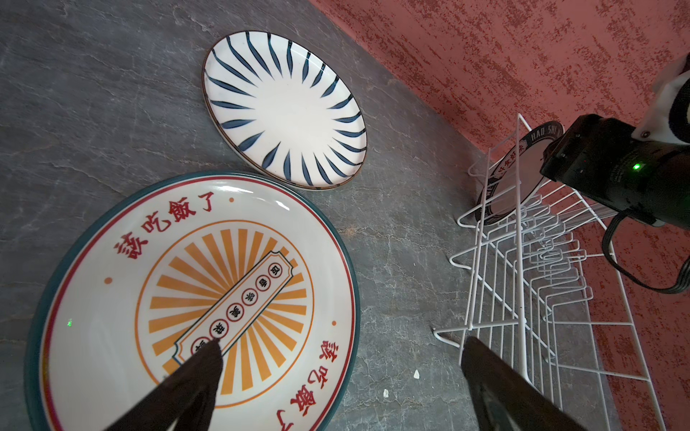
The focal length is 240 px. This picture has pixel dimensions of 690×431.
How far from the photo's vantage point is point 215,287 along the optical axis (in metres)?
0.184

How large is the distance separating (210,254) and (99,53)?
19.3 cm

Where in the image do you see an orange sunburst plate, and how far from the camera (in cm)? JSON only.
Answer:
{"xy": [187, 299], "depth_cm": 17.3}

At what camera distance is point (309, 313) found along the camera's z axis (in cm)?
21.6

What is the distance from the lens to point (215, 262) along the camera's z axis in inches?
7.49

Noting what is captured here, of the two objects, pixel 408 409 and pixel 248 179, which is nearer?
pixel 248 179

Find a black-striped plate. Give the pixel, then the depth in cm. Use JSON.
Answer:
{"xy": [284, 108], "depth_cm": 29.1}

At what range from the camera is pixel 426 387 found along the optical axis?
0.275 meters

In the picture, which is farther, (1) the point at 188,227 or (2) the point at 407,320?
(2) the point at 407,320

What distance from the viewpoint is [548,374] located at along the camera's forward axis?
16.37 inches

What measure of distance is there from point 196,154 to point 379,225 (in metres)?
0.219

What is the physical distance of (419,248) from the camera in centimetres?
35.0

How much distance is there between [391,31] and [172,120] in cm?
40.8

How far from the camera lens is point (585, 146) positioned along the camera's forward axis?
0.779 feet

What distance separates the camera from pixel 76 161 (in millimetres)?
178

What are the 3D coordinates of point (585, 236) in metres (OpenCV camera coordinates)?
(0.733, 0.063, 0.731)

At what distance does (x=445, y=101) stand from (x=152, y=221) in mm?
569

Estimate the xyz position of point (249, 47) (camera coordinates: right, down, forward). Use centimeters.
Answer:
(-11.1, -18.7, 29.0)

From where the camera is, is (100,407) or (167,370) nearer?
(100,407)
